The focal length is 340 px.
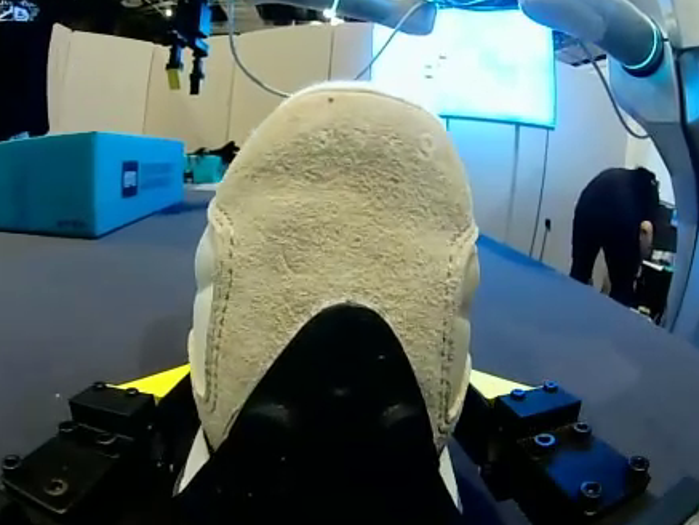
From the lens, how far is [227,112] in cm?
225.8

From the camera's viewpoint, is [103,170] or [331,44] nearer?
[103,170]

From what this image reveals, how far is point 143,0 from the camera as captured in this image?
3.097 meters

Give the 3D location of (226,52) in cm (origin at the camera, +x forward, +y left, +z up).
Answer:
(211.7, 93.5, 161.9)

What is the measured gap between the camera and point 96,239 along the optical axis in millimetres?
350

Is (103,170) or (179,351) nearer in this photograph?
(179,351)

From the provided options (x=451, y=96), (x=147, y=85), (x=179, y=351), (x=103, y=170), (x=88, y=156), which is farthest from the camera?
(x=147, y=85)

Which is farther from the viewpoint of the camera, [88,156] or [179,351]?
[88,156]

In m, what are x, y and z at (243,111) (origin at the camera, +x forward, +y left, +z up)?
(2.244, 0.776, 1.119)

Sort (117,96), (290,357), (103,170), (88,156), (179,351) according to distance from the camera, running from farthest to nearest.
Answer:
(117,96) > (103,170) > (88,156) > (179,351) > (290,357)

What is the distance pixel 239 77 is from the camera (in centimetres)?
217.6

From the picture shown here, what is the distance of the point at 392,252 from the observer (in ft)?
0.185

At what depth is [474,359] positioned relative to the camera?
0.658ft

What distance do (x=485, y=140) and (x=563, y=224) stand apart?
95.3 cm

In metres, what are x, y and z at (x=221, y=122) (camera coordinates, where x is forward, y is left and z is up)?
(2.272, 0.963, 1.055)

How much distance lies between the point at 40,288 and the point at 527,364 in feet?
1.239

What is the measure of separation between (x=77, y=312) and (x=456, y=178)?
250mm

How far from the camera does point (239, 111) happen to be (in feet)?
7.376

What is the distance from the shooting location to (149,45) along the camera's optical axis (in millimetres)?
2063

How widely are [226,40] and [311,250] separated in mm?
2824

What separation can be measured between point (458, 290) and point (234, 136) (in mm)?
2585

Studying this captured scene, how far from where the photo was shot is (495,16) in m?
1.285

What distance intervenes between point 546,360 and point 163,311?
0.269m
